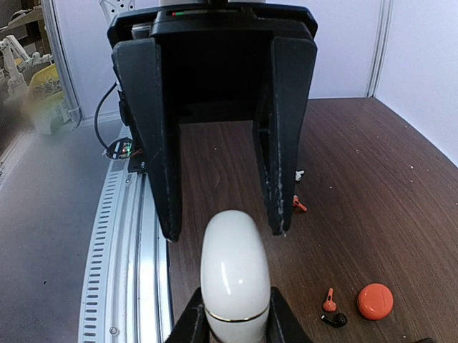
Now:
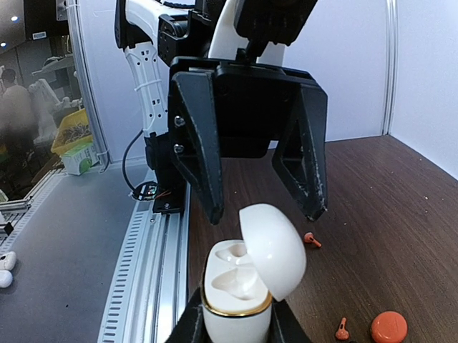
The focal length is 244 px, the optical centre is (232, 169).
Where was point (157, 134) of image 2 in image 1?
hidden
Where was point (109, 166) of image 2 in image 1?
[82, 122]
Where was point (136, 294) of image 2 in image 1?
[114, 264]
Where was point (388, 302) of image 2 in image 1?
[374, 273]
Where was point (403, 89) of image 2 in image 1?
[393, 54]
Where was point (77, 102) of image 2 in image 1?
[48, 57]
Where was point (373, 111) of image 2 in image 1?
[360, 73]
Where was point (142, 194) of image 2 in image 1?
[116, 152]
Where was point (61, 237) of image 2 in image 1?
[33, 205]
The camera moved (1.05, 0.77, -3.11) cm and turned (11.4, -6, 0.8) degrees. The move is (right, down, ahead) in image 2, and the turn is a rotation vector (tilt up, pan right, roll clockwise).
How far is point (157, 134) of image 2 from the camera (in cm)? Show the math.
Match in image 1: hidden, so can't triangulate
Depth by eye ≈ 46.9 cm
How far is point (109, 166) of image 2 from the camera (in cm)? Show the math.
Match in image 1: (82, 122)
Lens distortion: too large to triangulate
Depth by eye ≈ 72.0 cm
